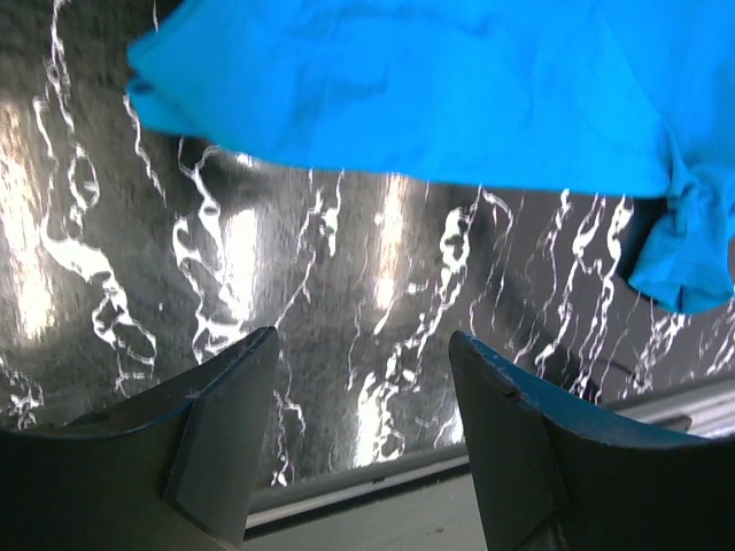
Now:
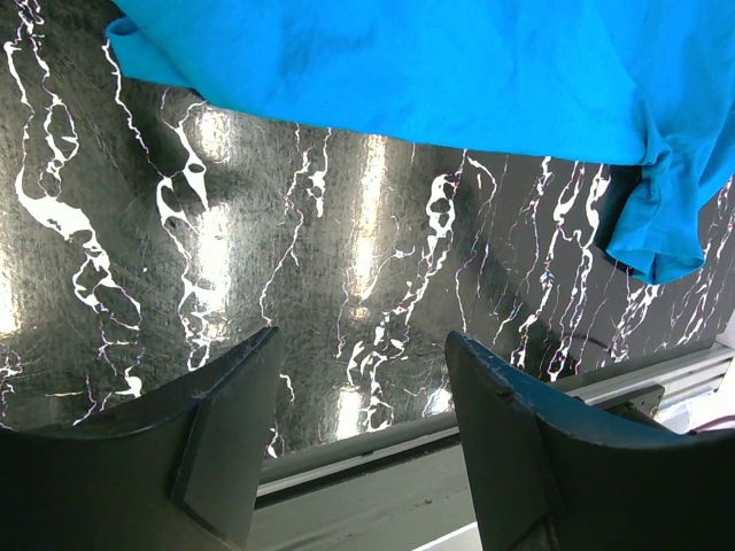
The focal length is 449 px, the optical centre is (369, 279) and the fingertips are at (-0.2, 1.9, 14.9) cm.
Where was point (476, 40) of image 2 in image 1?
[491, 80]
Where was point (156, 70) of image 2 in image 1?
[171, 122]
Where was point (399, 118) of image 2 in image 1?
[410, 159]
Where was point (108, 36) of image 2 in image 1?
[127, 91]
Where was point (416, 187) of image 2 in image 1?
[430, 223]
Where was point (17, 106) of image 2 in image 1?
[44, 159]
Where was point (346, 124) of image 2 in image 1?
[358, 165]
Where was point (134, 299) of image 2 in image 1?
[150, 335]
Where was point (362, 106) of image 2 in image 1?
[373, 150]
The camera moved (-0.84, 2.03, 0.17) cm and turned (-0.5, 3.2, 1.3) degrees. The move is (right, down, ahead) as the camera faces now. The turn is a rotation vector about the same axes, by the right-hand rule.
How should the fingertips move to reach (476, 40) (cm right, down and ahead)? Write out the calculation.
Match in image 1: (491, 80)
Lens distortion: small
With the camera's turn undone = (491, 80) rotated by (0.5, -3.2, -1.3) degrees = (460, 76)
Shift in y = 76 - 40 = 36 px
Pixels from centre = 76 - 279 = -203 px
Depth = (focal length * move down - pixels from centre * move ahead) / shift = (449 * 2.03 - (-203) * 0.17) / 36 = (911.47 - (-34.51)) / 36 = 945.98 / 36 = 26.3 cm
Right of the camera: about 6.3 cm
Down from the camera: about -14.2 cm
Offset = (right, down, depth) - fingertips = (6.3, -14.2, 26.3) - (-0.2, 1.9, 14.9) = (6.5, -16.1, 11.4) cm
Would the fingertips close on that exact spot? no
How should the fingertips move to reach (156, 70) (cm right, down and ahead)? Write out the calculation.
Match in image 1: (171, 122)
Lens distortion: small
With the camera's turn undone = (171, 122) rotated by (0.5, -3.2, -1.3) degrees = (136, 118)
Shift in y = 118 - 70 = 48 px
Pixels from centre = 118 - 279 = -161 px
Depth = (focal length * move down - pixels from centre * move ahead) / shift = (449 * 2.03 - (-161) * 0.17) / 48 = (911.47 - (-27.37)) / 48 = 938.84 / 48 = 19.6 cm
Right of the camera = (x - centre x) * depth / focal length = (156 - 369) * 19.6 / 449 = -9.3 cm
Down from the camera = (y - centre y) * depth / focal length = (70 - 279) * 19.6 / 449 = -9.1 cm
Offset = (right, down, depth) - fingertips = (-9.3, -9.1, 19.6) - (-0.2, 1.9, 14.9) = (-9.1, -11.0, 4.7) cm
Would the fingertips close on that exact spot? no
